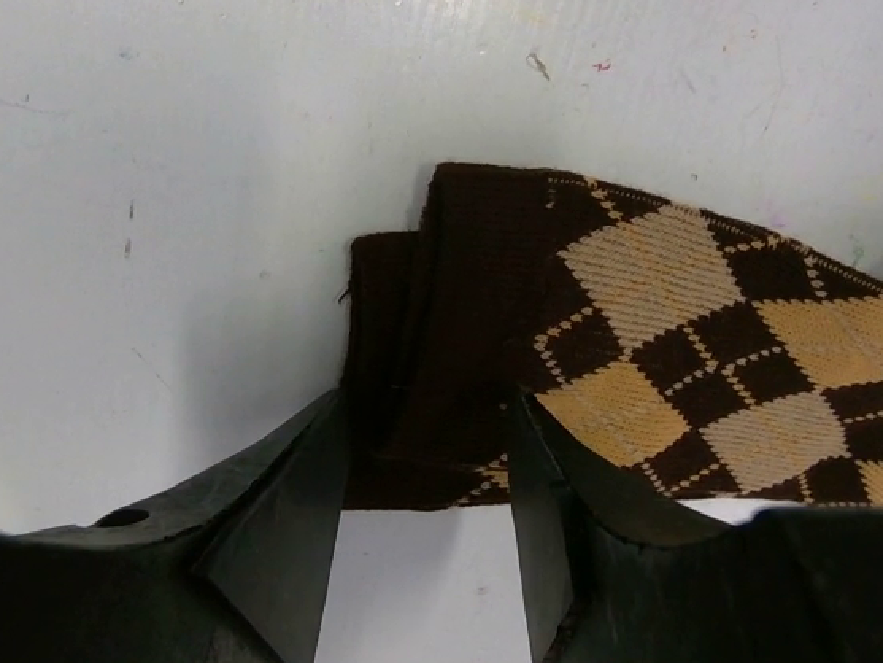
how far r the fingers from the fabric near (718,358) roughly 7.6cm
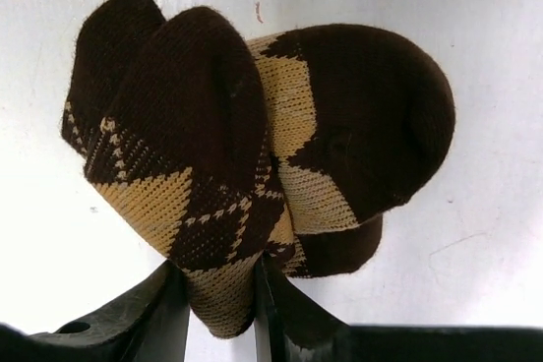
how far r the fingers from the fabric near (235,149) roughly 6.0cm
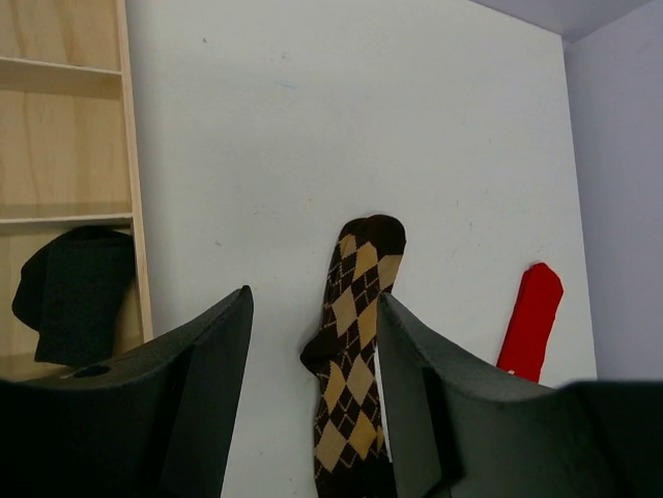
how far r the fingers from the brown-tan argyle sock near (348,435) roughly 32.0cm
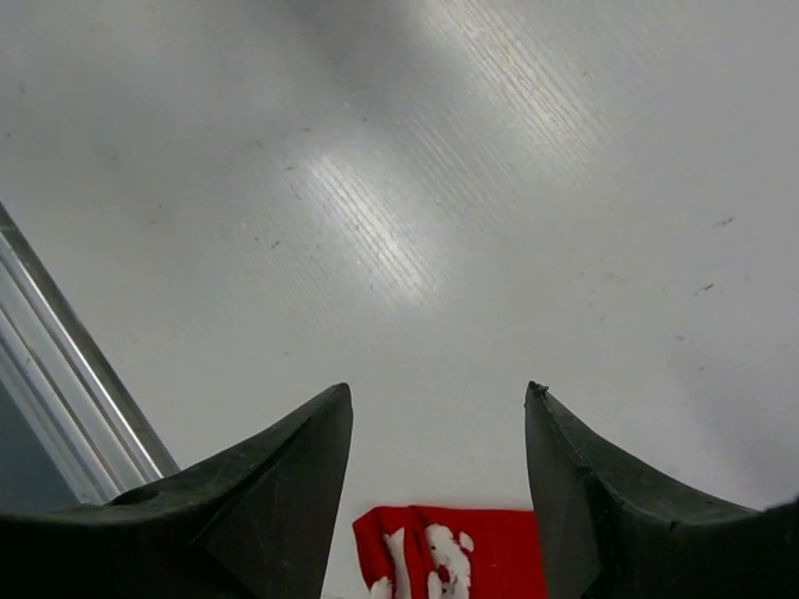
how far r the fingers from the fabric near (452,570) roughly 23.7cm
